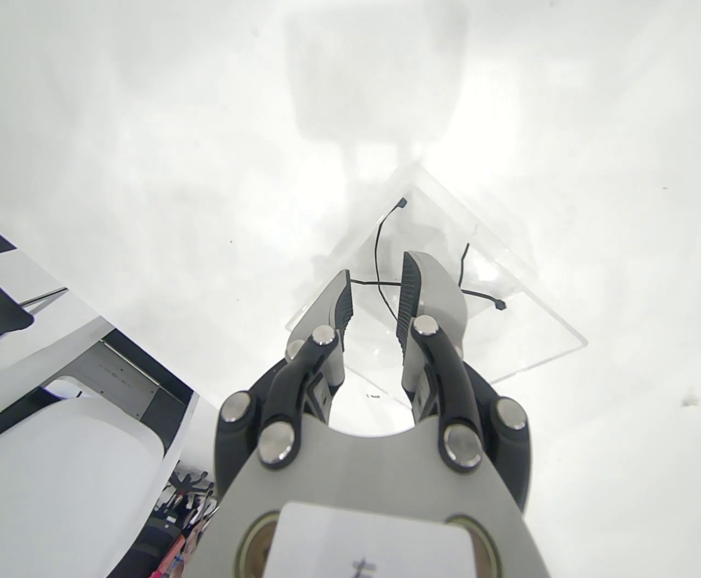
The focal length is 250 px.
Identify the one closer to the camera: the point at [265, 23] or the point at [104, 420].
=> The point at [265, 23]
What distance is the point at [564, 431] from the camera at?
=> 18.3 cm
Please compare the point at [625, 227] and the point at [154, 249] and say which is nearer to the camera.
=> The point at [625, 227]
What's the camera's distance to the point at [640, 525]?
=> 23.3 cm
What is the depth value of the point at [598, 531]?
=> 25.5 cm
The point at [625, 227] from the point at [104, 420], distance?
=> 48.8 cm
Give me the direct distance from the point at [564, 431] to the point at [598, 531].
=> 19.7 cm
